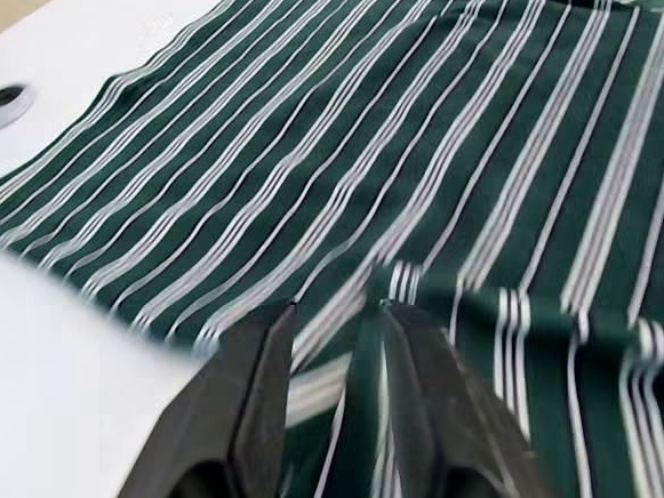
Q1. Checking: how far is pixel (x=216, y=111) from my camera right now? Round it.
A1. About 23 cm.

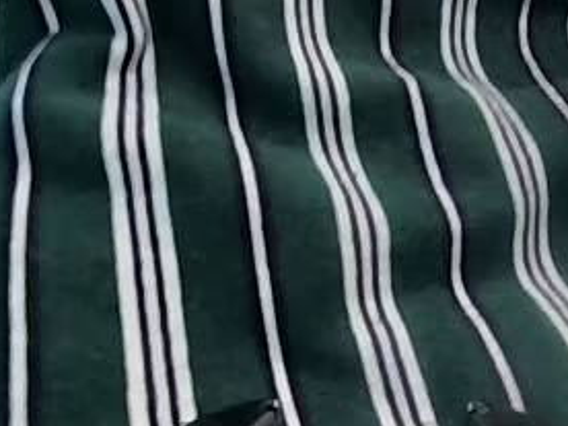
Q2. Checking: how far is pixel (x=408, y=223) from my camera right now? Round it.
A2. About 12 cm.

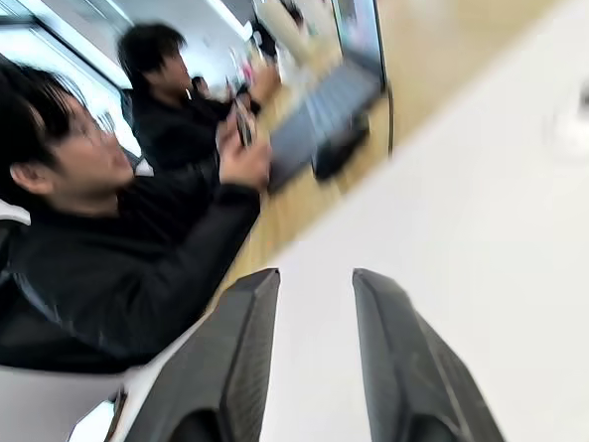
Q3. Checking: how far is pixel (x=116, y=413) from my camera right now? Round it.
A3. About 43 cm.

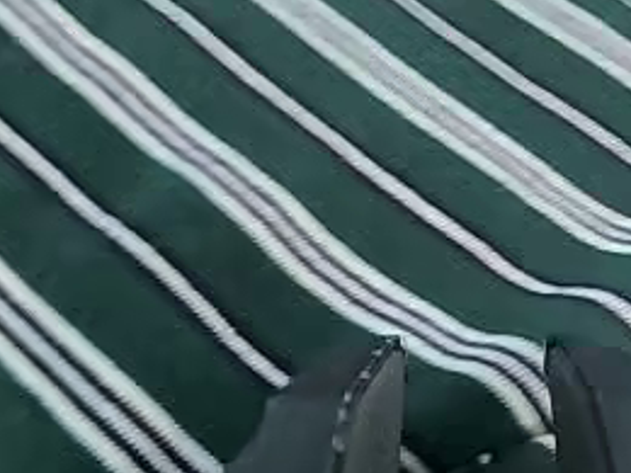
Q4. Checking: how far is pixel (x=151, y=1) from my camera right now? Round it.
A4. About 17 cm.

